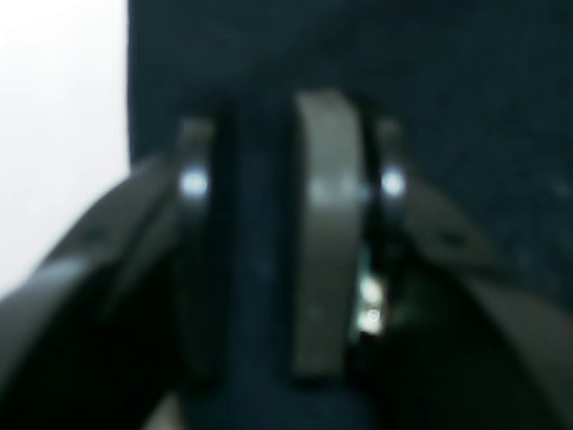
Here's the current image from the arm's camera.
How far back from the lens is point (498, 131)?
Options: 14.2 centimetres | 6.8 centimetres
14.2 centimetres
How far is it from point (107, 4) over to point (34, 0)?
1.4 centimetres
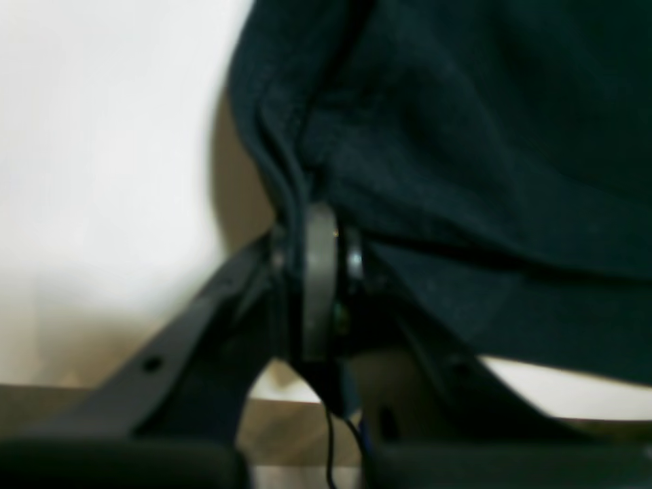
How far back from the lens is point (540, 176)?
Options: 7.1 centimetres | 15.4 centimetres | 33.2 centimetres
15.4 centimetres
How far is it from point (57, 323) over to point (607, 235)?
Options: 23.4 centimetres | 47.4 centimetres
23.4 centimetres
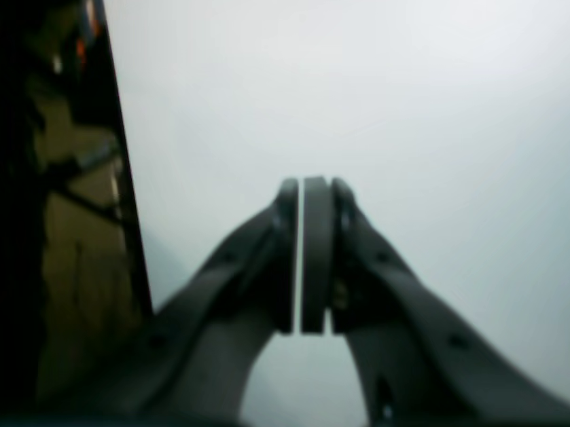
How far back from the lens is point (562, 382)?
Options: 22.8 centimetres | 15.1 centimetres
15.1 centimetres
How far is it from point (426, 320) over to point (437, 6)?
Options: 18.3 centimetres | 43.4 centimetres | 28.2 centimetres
18.3 centimetres
